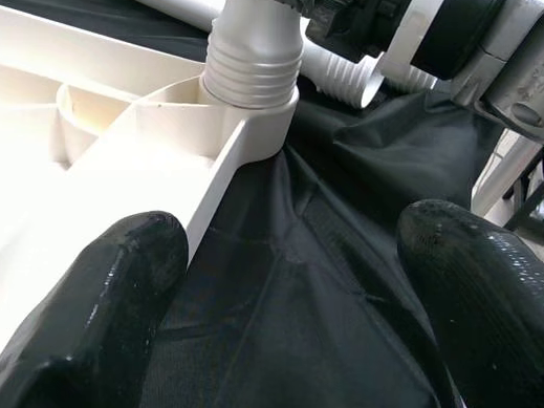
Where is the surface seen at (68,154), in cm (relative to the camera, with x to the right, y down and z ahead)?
(-9.8, -2.4, 19.8)

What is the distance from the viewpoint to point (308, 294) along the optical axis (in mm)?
179

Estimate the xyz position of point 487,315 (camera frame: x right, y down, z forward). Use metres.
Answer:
(0.034, 0.017, 0.068)

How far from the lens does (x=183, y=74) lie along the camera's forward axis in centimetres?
23.9

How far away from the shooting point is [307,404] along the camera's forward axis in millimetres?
148

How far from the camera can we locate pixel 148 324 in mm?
76

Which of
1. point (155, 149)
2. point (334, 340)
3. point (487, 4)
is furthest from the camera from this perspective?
point (155, 149)

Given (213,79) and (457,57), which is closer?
(457,57)

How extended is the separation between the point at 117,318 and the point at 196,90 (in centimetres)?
18.7

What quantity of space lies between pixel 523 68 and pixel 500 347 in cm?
9.8

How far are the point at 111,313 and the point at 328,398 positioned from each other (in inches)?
4.48

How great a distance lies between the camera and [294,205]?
0.719ft

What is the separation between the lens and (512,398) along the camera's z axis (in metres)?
0.063

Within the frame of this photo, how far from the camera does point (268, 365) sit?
0.154 meters

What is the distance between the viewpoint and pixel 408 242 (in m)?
0.096

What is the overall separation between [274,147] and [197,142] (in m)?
0.045

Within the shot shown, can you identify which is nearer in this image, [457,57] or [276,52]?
[457,57]

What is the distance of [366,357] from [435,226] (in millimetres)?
97

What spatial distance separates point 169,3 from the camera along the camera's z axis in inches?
13.56

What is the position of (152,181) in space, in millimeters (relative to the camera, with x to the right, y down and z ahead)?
(-57, -10, 199)

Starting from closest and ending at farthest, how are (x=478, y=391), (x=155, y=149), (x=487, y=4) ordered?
1. (x=478, y=391)
2. (x=487, y=4)
3. (x=155, y=149)
